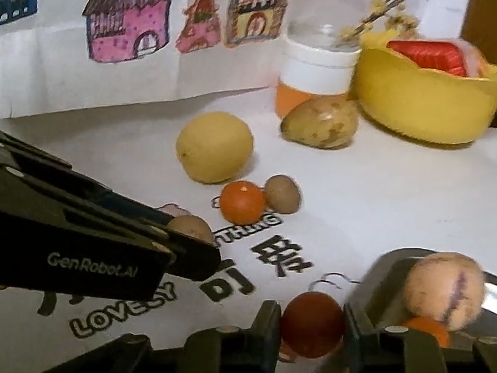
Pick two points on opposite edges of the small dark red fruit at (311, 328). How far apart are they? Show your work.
Actual size ≈ 2.4 cm
Opposite edges: (311, 291), (311, 359)
Size in pixels = 359 - 291 = 68 px
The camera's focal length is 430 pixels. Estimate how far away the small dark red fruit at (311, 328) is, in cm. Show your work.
Distance from the camera = focal length * actual size / size in pixels = 430 * 2.4 / 68 = 15.2 cm
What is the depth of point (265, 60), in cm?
45.0
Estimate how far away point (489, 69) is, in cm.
51.1
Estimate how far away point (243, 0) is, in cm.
38.4
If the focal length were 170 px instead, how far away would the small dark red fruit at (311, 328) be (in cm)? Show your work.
Distance from the camera = focal length * actual size / size in pixels = 170 * 2.4 / 68 = 6.0 cm
